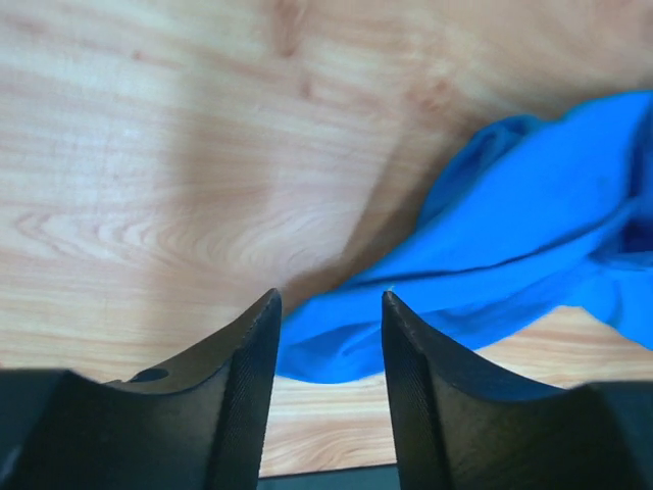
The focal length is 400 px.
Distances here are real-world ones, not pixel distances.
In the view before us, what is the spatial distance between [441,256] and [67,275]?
0.614 ft

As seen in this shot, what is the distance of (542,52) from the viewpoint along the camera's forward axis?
0.773 feet

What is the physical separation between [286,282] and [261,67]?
11.5 cm

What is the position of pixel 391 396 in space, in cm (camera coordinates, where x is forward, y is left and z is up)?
(12.7, -1.8, -4.7)

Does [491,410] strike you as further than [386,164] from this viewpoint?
No

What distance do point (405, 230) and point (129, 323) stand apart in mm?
166

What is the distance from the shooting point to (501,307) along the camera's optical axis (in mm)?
233

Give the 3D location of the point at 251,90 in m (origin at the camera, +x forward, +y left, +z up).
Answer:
(0.190, 0.039, 0.075)

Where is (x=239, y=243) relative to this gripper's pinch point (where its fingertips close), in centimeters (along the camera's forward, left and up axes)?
(6.6, 5.0, 2.3)

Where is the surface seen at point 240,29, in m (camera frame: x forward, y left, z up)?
(0.179, 0.042, 0.099)

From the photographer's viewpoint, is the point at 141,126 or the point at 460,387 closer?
the point at 460,387

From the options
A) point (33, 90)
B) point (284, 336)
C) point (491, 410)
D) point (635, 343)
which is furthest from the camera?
point (635, 343)

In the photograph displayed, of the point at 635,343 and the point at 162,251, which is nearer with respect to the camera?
the point at 162,251

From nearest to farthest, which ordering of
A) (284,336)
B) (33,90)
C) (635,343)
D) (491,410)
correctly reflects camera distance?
(491,410)
(33,90)
(284,336)
(635,343)

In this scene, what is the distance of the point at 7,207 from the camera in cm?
17.3

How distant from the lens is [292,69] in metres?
0.193

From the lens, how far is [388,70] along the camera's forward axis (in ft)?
0.685

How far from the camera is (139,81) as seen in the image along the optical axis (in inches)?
6.82

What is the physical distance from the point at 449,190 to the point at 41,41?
20.0 cm

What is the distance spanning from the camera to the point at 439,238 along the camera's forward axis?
20.4 cm

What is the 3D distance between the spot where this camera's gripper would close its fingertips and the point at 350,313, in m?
0.074

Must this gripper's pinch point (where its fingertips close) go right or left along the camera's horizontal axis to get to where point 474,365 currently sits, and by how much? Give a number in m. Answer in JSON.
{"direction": "right", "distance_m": 0.031}

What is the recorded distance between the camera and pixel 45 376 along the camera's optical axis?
0.033 m

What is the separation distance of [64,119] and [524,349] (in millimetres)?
349

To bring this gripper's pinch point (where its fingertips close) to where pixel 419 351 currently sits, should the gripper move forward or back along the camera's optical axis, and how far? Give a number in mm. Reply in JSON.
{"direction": "back", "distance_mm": 58}

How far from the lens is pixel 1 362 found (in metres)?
0.195
